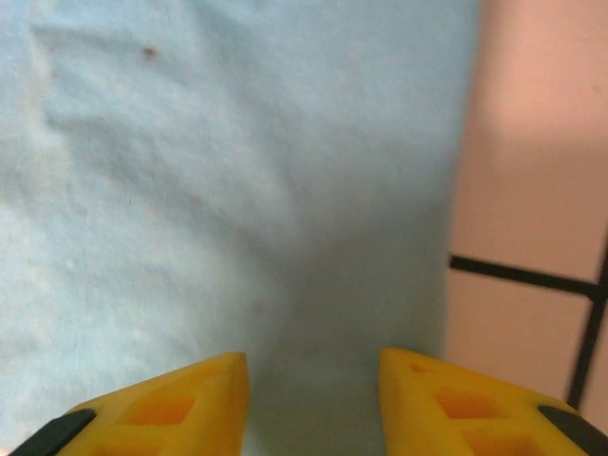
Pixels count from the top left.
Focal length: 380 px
How much farther away does the spot at pixel (x=21, y=97) sit than the spot at pixel (x=201, y=400)? Say it as you would aloud. -> forty-one millimetres
Estimate the true distance between the spot at pixel (x=21, y=97) and the spot at pixel (x=253, y=38). Say it as you would aloud. -> seventy millimetres
Say the depth of the spot at pixel (x=253, y=38). Say it as you would aloud. -> one hundred one millimetres
Determine whether the spot at pixel (x=110, y=55) is located at a distance greater than 200 millimetres from the camera. (Y/N) -> N
depth of the spot at pixel (x=579, y=333)
Say it as you would aloud. -> eighty-eight millimetres
Determine whether the spot at pixel (x=364, y=212) is positioned at a distance of less than 48 millimetres from the camera. (Y/N) -> N
